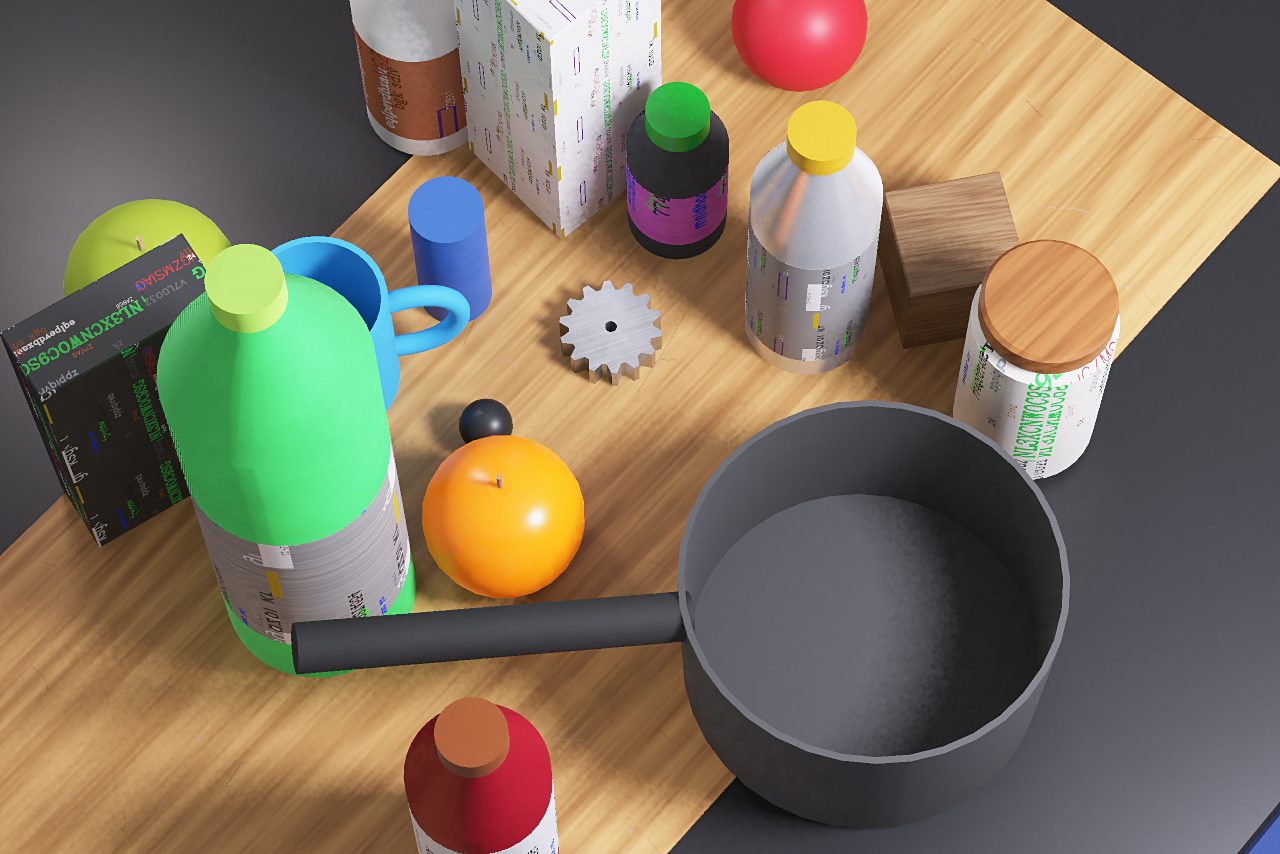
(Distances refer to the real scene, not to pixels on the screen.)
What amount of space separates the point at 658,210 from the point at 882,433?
0.536ft

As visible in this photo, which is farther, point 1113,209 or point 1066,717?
point 1113,209

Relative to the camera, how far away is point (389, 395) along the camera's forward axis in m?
1.58

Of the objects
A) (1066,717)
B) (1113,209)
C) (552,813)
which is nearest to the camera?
(552,813)

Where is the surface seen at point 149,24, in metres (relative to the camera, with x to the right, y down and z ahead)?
(-0.246, -0.202, 1.681)

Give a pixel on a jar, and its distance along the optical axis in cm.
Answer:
(1039, 353), 145.6 cm

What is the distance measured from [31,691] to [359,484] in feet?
0.81

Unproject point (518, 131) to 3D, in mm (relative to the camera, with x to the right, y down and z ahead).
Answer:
(-57, -139, 1570)

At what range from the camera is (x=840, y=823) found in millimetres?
1495

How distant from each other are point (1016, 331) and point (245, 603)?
1.175 feet

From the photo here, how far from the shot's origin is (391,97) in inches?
63.01

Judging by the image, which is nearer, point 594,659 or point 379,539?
point 379,539

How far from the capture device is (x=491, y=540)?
4.894ft

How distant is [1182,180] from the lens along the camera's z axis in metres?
1.64

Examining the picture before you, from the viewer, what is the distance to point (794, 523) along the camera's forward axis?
1.56 metres

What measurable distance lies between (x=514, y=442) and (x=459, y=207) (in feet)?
0.37

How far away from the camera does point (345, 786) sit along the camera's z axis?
150.9cm

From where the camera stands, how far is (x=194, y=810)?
1.50 meters
